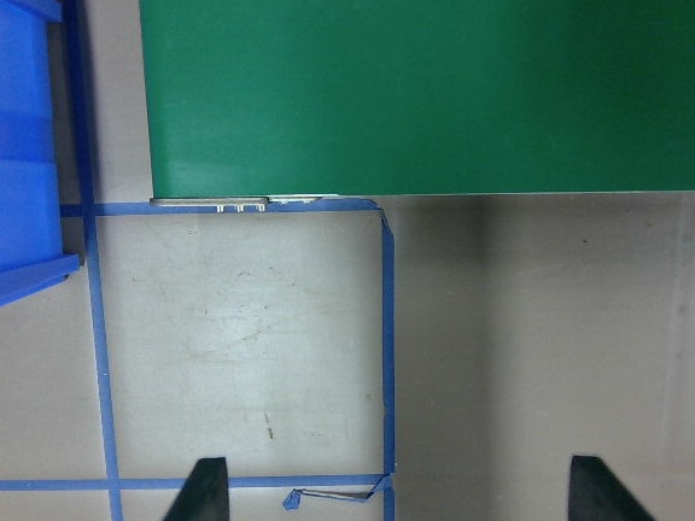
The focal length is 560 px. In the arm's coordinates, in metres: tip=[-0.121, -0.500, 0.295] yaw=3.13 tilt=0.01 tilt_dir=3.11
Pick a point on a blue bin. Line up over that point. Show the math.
Blue bin: pixel (17, 259)
Spot straight below the gripper: (372, 295)
Offset right in the picture ≈ -0.249 m
Offset up in the picture ≈ 0.042 m
Picture right, in the arm's axes = (cos(yaw), sin(yaw)) = (cos(3.13), sin(3.13)) = (-1.000, 0.012)
Picture up, in the arm's axes = (-sin(yaw), cos(yaw)) = (-0.012, -1.000)
Move = offset right × picture right + offset up × picture up = -0.249 × (-1.000, 0.012) + 0.042 × (-0.012, -1.000) = (0.248, -0.045) m
Target = tip + move = (-0.121, -0.500) + (0.248, -0.045) = (0.127, -0.545) m
Length of the move = √(0.248² + (-0.045)²) = 0.252 m
Already lined up (within 0.02 m)? 0.252 ≥ 0.02, so no
